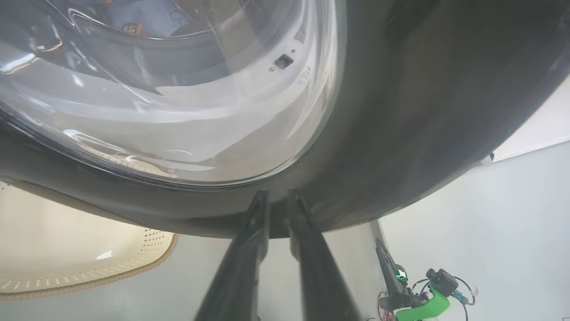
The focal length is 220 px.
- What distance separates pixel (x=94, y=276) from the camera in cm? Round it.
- about 40 cm
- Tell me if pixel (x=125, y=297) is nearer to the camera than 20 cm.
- no
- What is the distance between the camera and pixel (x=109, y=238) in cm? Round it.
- about 45 cm
